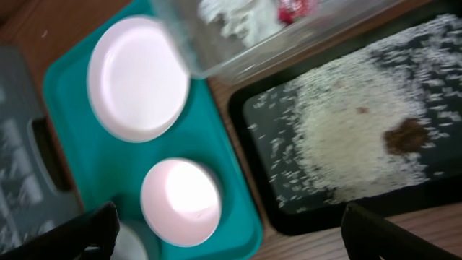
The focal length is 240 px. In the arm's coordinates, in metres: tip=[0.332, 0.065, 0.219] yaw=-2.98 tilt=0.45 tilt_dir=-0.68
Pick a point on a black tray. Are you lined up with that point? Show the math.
Black tray: pixel (438, 192)
Going straight down, the gripper lands at: (282, 140)
Error right in the picture: about 0.170 m
Error up in the picture: about -0.048 m
Picture right, in the arm's axes = (cos(yaw), sin(yaw)) = (cos(-2.98), sin(-2.98)) = (-0.987, -0.161)
Picture up, in the arm's axes = (-sin(yaw), cos(yaw)) = (0.161, -0.987)
Move = error right * picture right + error up * picture up = 0.170 * (-0.987, -0.161) + (-0.048) * (0.161, -0.987) = (-0.176, 0.020) m
Goal = tip + move = (0.332, 0.065) + (-0.176, 0.020) = (0.156, 0.085) m
Length of the move = sqrt((-0.176)^2 + 0.020^2) = 0.177 m
Lined up (within 0.02 m)? 0.177 >= 0.02, so no
